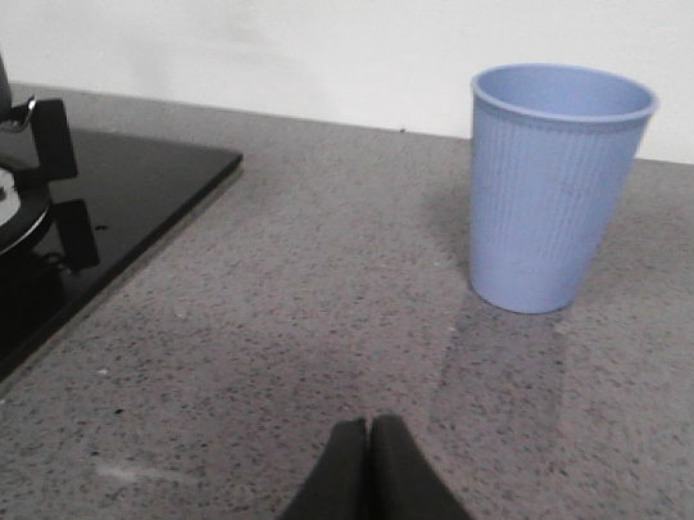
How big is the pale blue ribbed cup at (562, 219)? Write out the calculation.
Actual span ≈ 12.0 cm
Opposite edges: (561, 308), (565, 66)
Span in pixels = √((565 − 561)² + (308 − 66)²) = 242 px
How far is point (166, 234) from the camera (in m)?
0.378
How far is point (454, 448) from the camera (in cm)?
24.6
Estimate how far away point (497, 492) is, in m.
0.230
